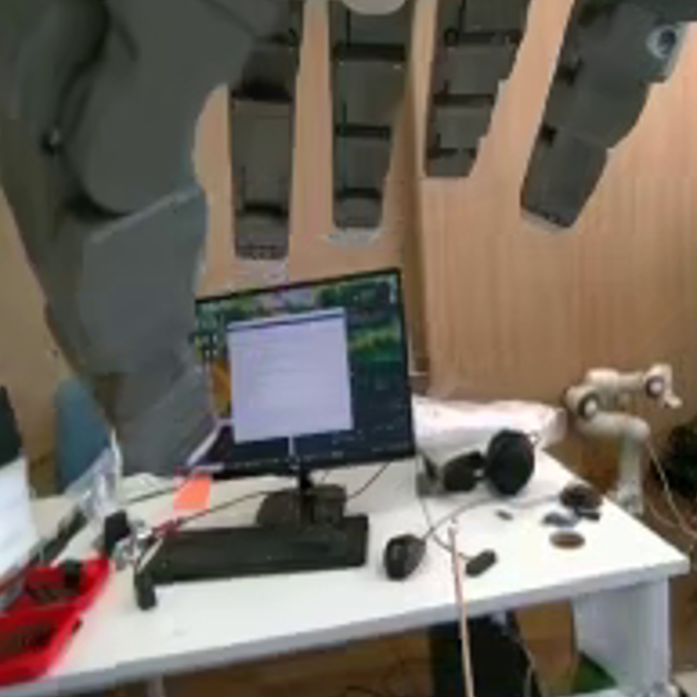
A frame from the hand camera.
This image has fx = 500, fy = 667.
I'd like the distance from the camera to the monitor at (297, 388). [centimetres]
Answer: Around 112.4 centimetres
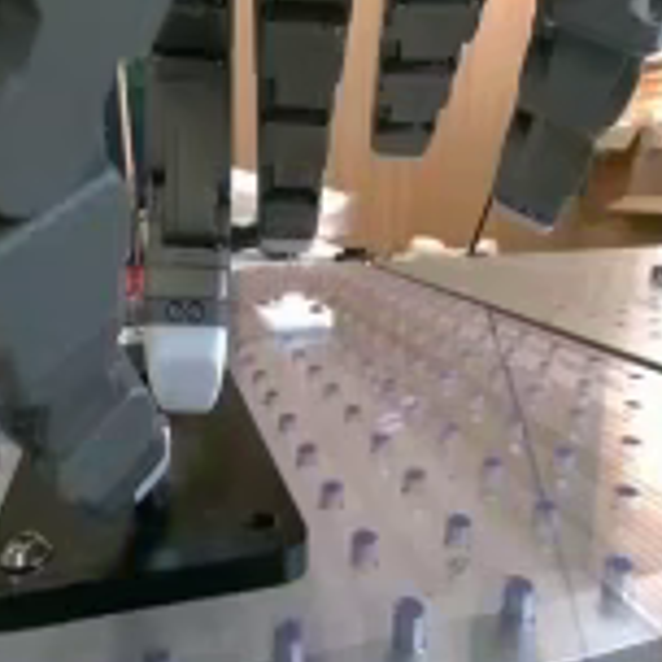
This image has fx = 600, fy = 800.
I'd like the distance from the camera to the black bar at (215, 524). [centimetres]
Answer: Around 13.1 centimetres
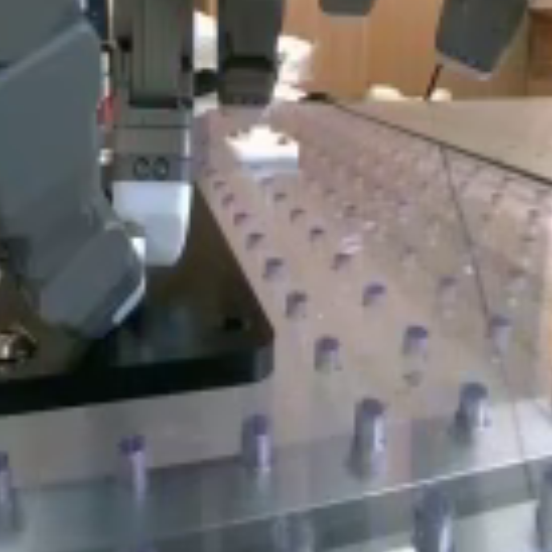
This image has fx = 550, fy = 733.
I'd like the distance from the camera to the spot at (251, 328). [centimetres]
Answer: Around 13.3 centimetres
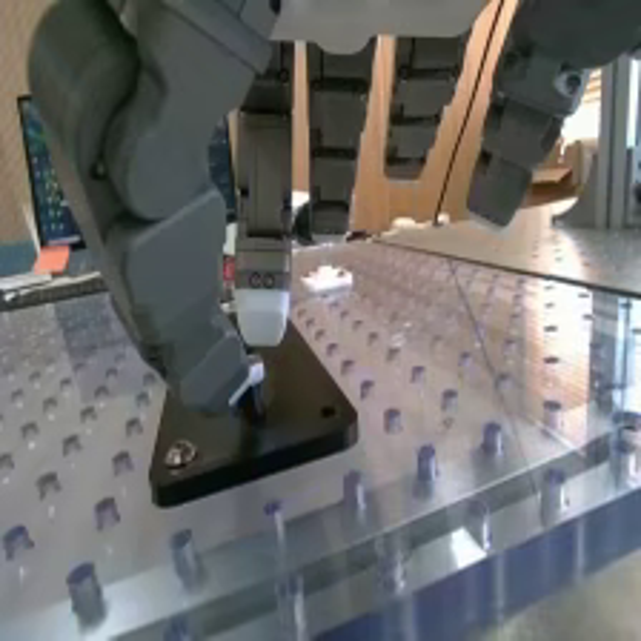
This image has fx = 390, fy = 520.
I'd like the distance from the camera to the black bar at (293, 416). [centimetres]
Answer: Around 14.1 centimetres
